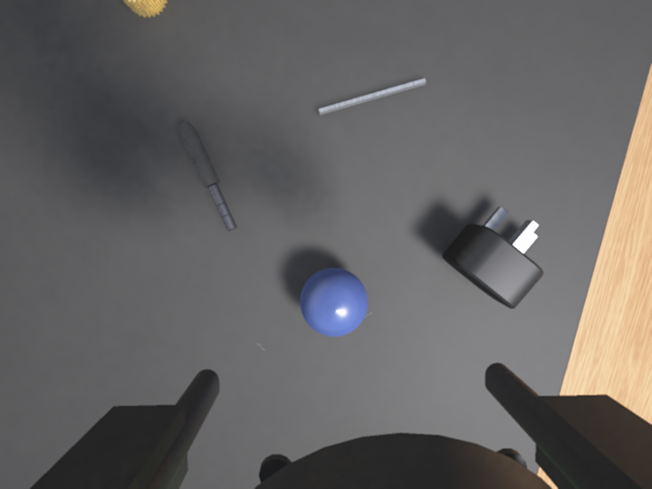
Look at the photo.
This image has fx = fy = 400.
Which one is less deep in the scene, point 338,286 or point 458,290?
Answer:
Point 338,286
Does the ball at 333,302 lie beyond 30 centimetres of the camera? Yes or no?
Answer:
No
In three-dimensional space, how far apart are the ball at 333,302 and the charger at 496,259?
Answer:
8.9 centimetres
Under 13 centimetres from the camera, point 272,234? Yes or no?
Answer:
No
